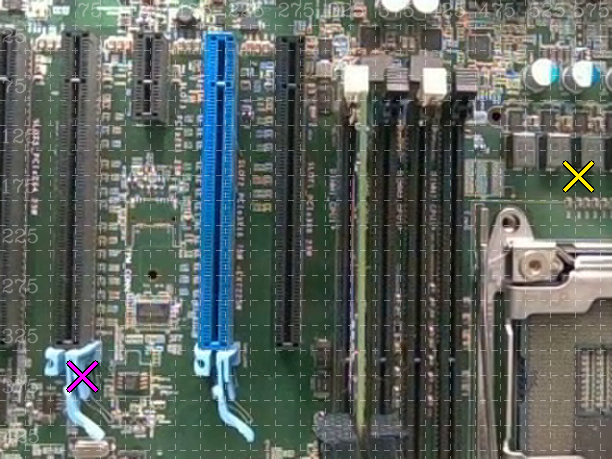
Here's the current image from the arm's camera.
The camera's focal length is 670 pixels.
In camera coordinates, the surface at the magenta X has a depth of 191mm.
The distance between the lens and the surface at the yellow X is 203mm.
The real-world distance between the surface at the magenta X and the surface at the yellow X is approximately 157mm.
